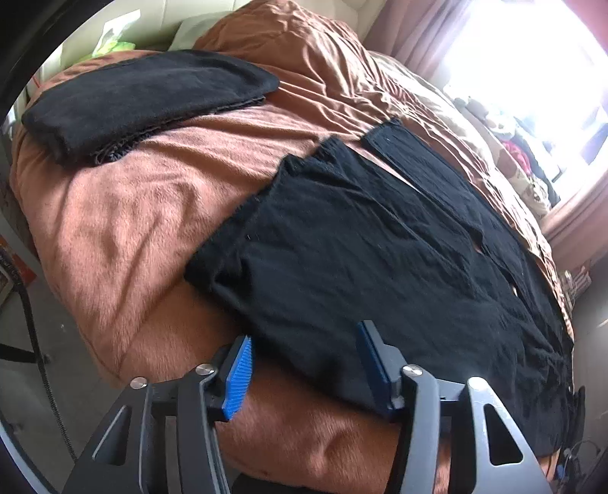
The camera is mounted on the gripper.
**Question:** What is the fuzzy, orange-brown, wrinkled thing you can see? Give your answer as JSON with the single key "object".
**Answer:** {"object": "blanket"}

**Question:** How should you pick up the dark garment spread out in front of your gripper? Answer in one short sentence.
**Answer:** Pinch a single edge of the fabric gently and lift slowly, taking care not to grab the bedding underneath.

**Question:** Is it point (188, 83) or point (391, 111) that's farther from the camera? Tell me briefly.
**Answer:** It's point (391, 111).

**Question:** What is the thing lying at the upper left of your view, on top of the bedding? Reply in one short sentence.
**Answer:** It is a piece of dark cloth, folded into a flat bundle.

